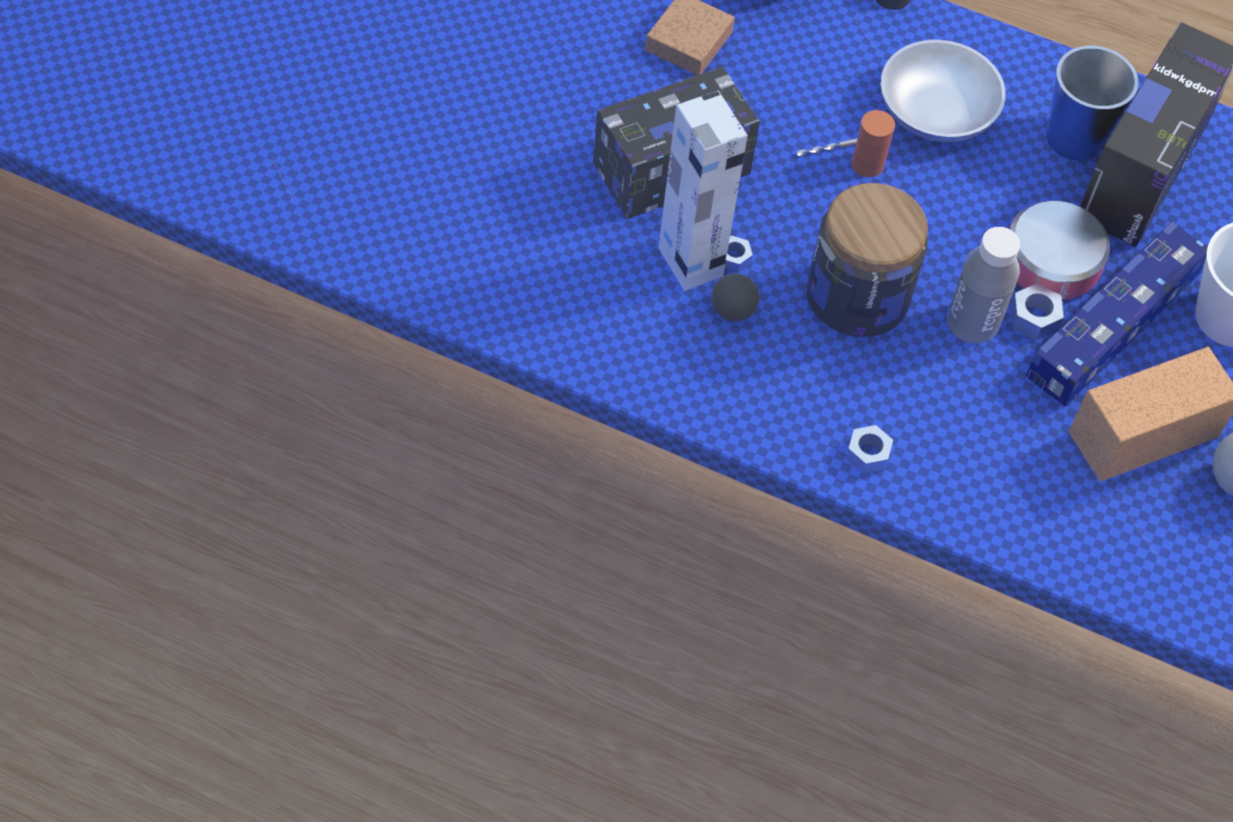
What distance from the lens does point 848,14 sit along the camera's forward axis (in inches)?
76.69

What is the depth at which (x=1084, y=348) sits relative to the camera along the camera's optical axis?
5.648 feet

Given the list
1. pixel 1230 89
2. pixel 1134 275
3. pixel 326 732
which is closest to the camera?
pixel 1134 275

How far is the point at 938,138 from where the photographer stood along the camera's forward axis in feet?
6.04

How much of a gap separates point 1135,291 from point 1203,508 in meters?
0.19

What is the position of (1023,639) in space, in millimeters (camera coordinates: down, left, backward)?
(248, -442, -2302)

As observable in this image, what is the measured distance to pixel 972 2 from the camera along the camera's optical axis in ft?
9.14

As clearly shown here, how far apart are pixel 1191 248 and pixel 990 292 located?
203 millimetres

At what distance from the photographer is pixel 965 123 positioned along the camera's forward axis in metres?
1.88

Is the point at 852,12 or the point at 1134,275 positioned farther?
the point at 852,12

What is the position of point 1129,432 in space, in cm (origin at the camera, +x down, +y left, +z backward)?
(1.7, -40.0, -165.1)

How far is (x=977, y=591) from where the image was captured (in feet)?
7.64

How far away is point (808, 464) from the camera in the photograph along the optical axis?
1.69 metres

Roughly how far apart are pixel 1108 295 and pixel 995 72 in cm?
25.2

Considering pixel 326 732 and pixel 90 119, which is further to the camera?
pixel 326 732

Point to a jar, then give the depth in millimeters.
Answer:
[867, 260], 1672 millimeters

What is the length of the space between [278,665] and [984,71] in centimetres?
95.6

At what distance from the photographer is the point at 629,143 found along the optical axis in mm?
1761
